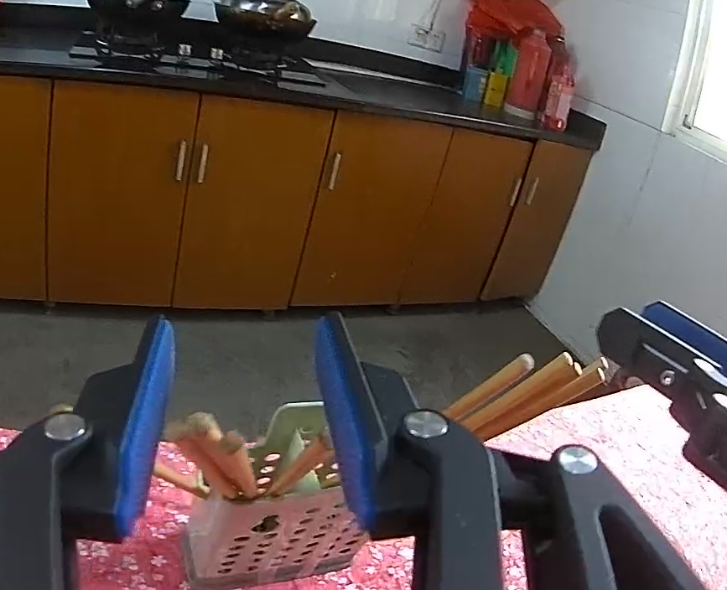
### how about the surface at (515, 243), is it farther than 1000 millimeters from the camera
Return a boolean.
true

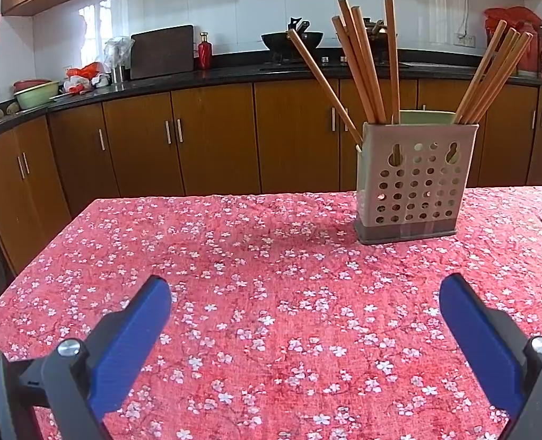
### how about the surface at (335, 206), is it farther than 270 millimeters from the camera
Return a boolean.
true

